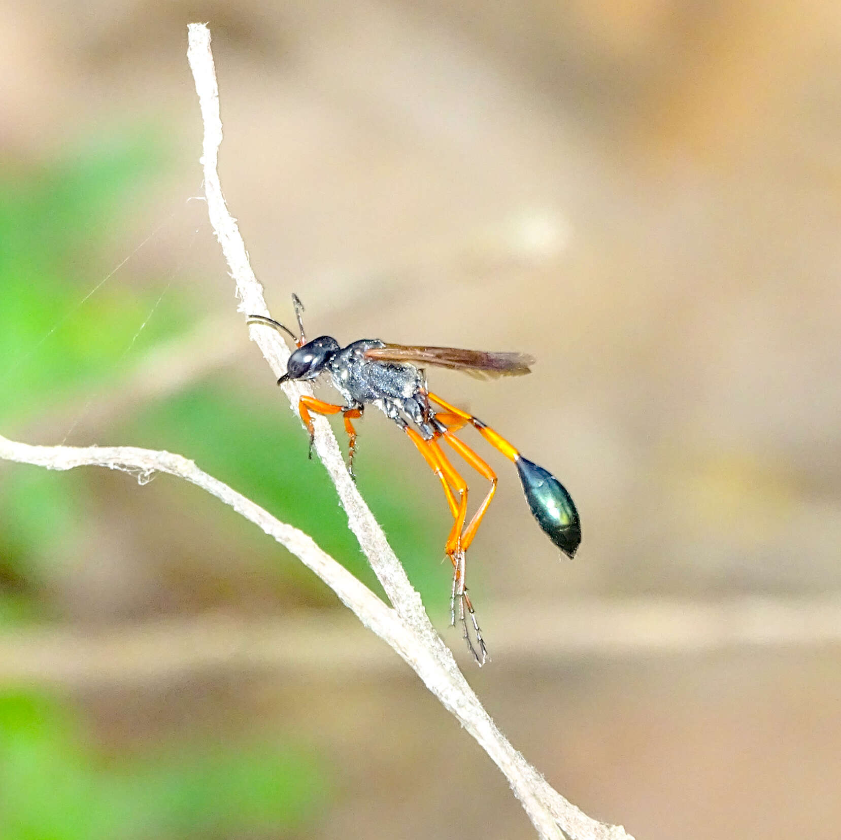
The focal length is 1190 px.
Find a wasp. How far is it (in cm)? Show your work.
Position in the image: (427, 433)
Edges: (294, 294), (571, 557)
Span in pixels = √((571 - 294)² + (557 - 294)²) = 382 px
Physical span ≈ 2.0 cm
Distance from the camera = focal length · physical span / span in pixels = 1190 · 2.0 / 382 = 6.2 cm
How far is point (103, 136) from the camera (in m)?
0.070
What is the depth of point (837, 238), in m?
0.076
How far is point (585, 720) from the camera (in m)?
0.070
